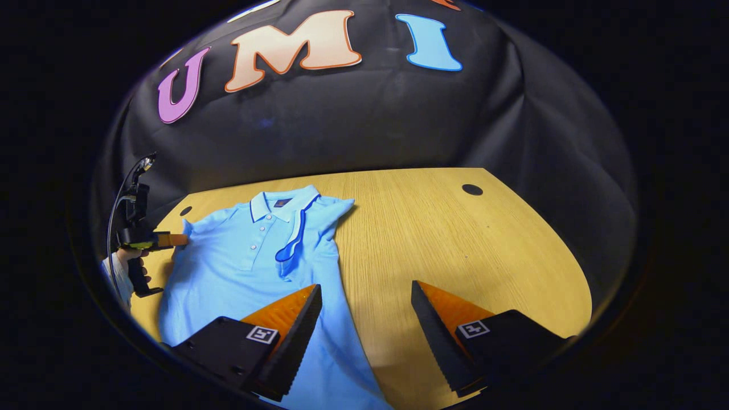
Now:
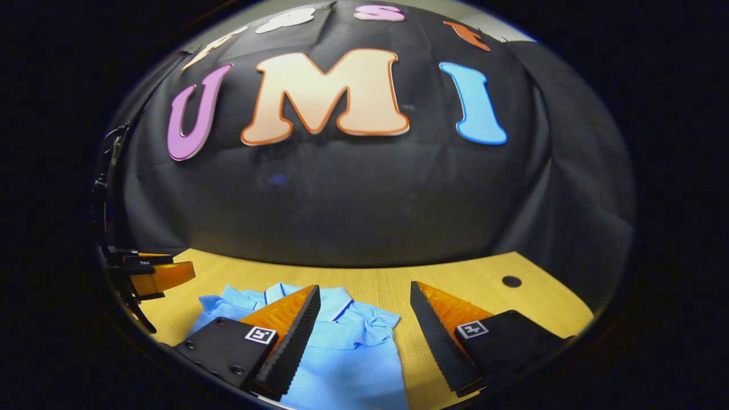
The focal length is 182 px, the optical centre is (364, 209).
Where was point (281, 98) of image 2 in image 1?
[254, 57]
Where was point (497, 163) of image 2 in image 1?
[451, 85]
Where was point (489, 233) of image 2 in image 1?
[452, 146]
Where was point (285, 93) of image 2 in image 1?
[256, 53]
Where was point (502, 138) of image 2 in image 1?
[456, 67]
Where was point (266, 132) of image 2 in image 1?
[244, 80]
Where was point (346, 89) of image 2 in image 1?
[307, 41]
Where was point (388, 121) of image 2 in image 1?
[343, 57]
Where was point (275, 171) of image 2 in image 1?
[255, 105]
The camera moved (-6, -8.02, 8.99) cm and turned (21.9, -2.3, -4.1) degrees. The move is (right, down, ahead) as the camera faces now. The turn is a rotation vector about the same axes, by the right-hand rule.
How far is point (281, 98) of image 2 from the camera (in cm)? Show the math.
In image 1: (254, 57)
Lens distortion: too large to triangulate
Depth by eye ≈ 28.0 cm
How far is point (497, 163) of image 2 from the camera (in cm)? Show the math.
In image 1: (451, 85)
Lens distortion: too large to triangulate
Depth by eye ≈ 35.7 cm
